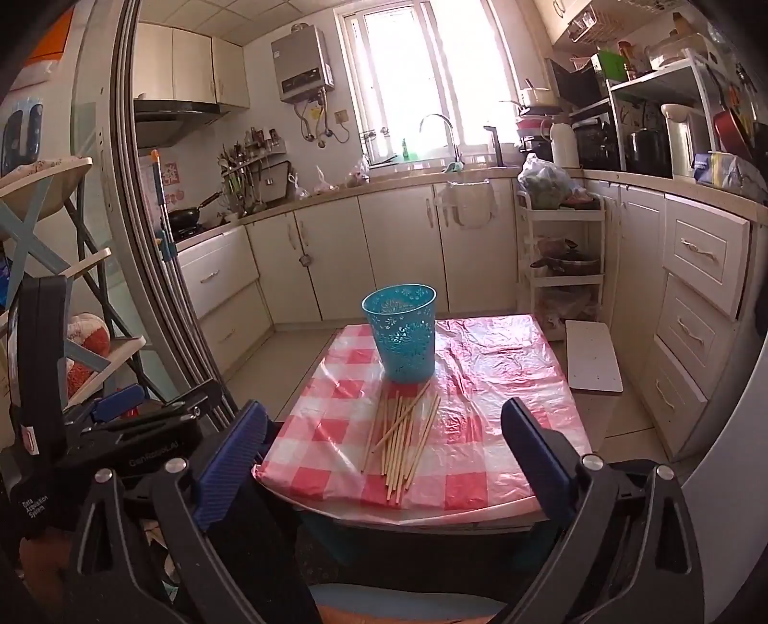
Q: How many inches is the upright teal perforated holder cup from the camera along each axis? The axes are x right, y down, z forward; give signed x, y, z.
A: (1.3, 0.9, 19.7)
